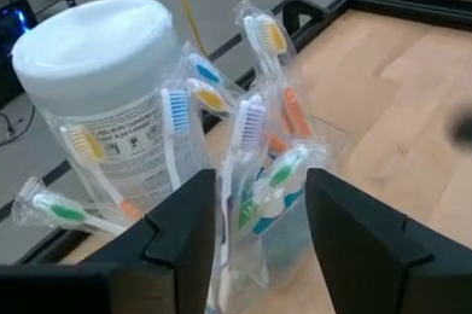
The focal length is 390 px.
fingertip distance (the blue-bristled toothbrush located at (175, 108)) (mm): 134
